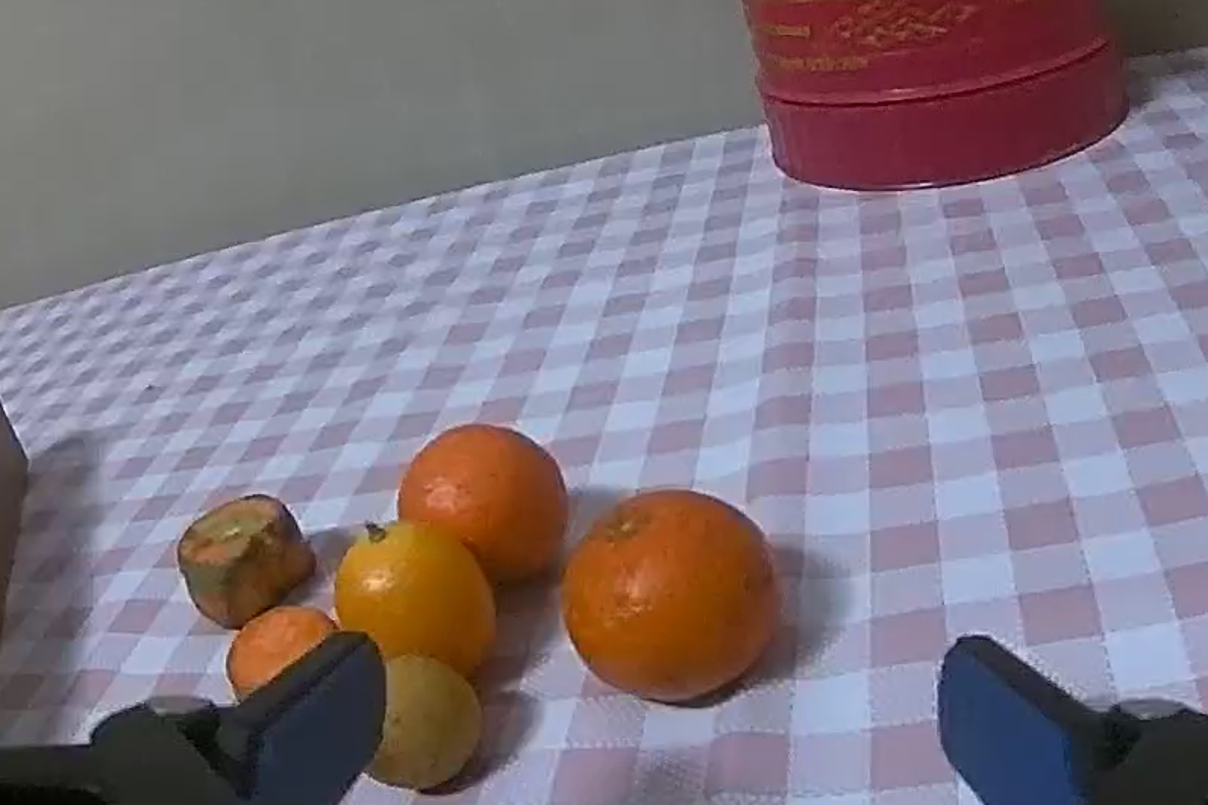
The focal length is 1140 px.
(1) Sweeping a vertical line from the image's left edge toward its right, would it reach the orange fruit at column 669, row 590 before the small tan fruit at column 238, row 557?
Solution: No
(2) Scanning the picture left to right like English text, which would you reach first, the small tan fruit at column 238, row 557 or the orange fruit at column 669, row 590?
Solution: The small tan fruit
